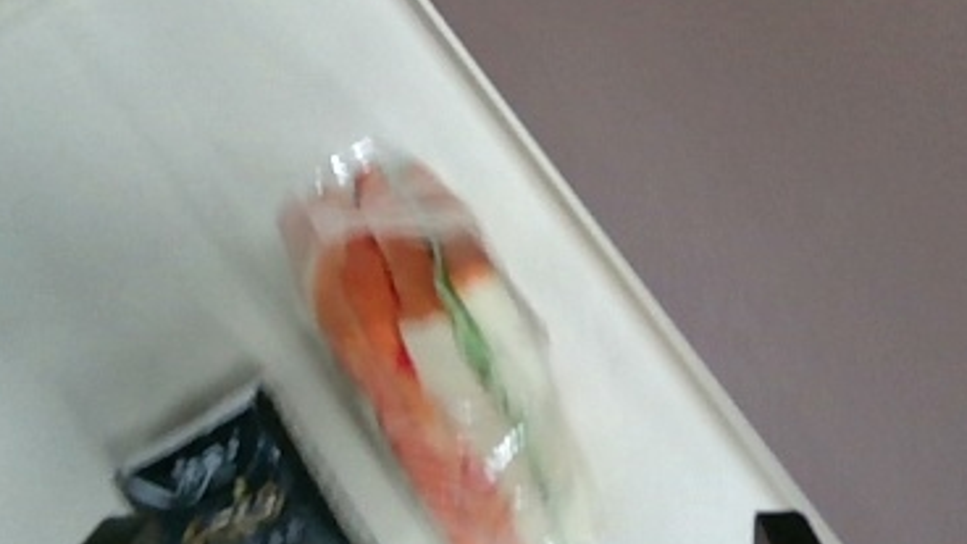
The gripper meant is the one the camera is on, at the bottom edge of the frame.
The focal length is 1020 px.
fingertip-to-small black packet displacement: 76 millimeters to the left; 74 millimeters down; 147 millimeters forward
